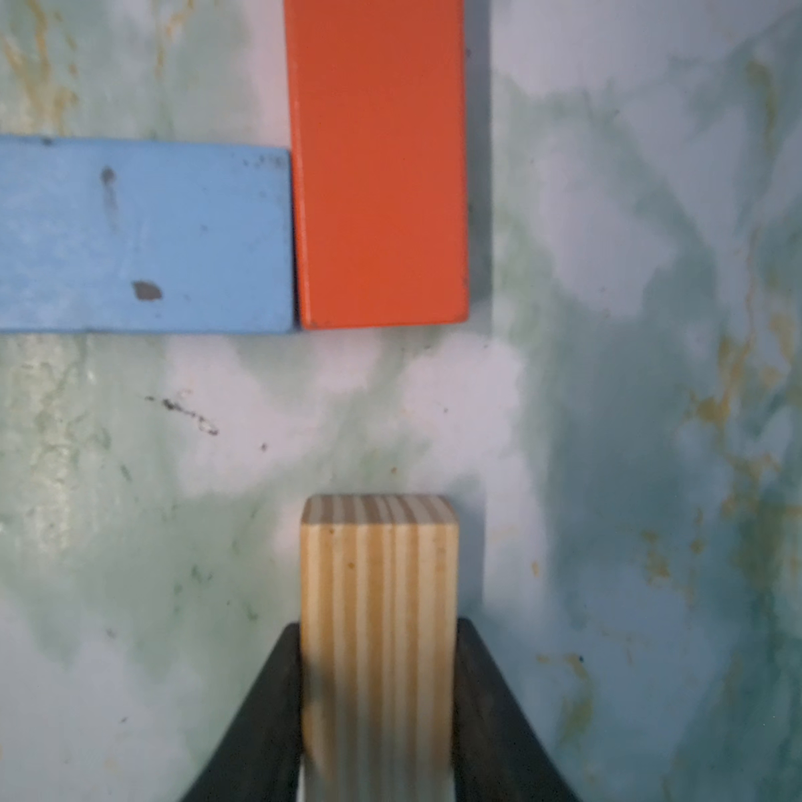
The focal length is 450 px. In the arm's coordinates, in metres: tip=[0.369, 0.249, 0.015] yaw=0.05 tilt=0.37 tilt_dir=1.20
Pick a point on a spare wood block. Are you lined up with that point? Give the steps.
Spare wood block: pixel (380, 557)
Going straight down, the gripper lands at: (364, 648)
Error right in the picture ≈ 0.001 m
Error up in the picture ≈ 0.026 m
Picture right, in the arm's axes = (cos(yaw), sin(yaw)) = (cos(0.05), sin(0.05)) = (0.999, 0.050)
Picture up, in the arm's axes = (-sin(yaw), cos(yaw)) = (-0.050, 0.999)
Move = error right × picture right + error up × picture up = 0.001 × (0.999, 0.050) + 0.026 × (-0.050, 0.999) = (0.000, 0.026) m
Target = tip + move = (0.369, 0.249) + (0.000, 0.026) = (0.369, 0.275) m
Distance to move = √(0.000² + 0.026²) = 0.026 m
Lined up (within 0.02 m)? 0.026 ≥ 0.02, so no
